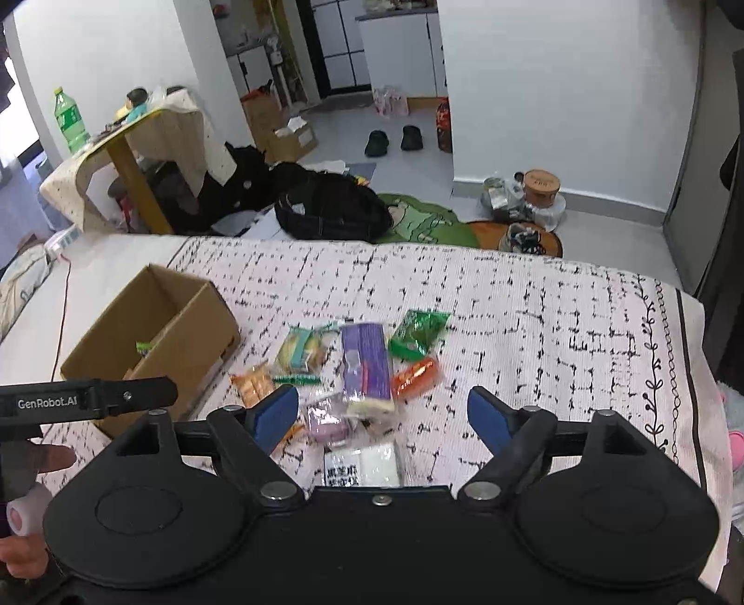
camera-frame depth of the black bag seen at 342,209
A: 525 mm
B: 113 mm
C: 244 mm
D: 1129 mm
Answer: D
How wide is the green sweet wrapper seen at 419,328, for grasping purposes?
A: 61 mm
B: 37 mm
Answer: B
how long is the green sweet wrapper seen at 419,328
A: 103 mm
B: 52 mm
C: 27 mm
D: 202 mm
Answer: B
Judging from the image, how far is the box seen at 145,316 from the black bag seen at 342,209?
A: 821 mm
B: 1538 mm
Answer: A
